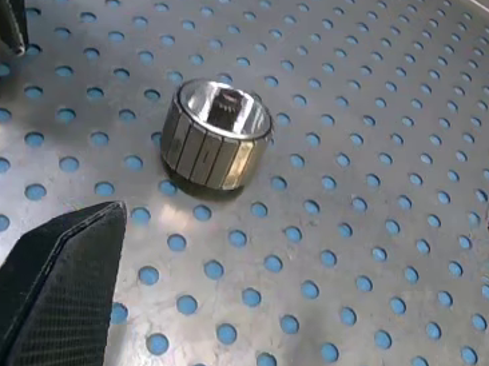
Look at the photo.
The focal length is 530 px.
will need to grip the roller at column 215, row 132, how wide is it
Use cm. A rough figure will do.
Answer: The width across the roller at column 215, row 132 works out to 3 cm.
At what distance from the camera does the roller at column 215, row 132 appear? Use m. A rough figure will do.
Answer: The estimated depth of the roller at column 215, row 132 from the camera is 0.17 m.
